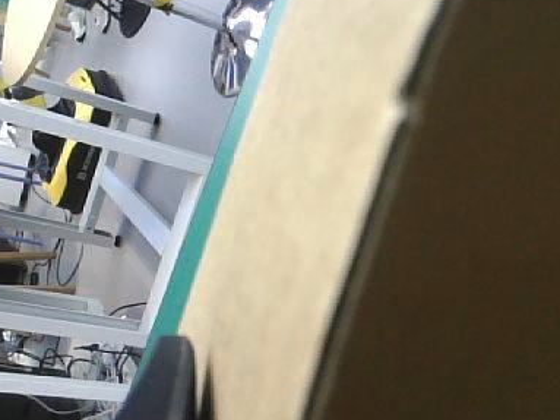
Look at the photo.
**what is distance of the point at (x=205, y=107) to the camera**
The camera is 108.6 in from the point at (x=205, y=107).

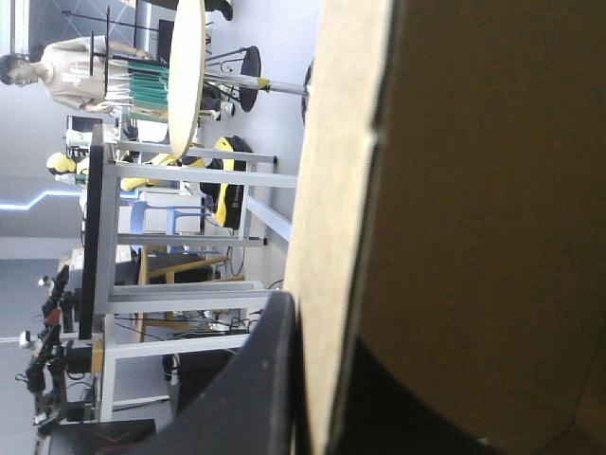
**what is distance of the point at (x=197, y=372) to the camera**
The camera is 96.1 in from the point at (x=197, y=372).

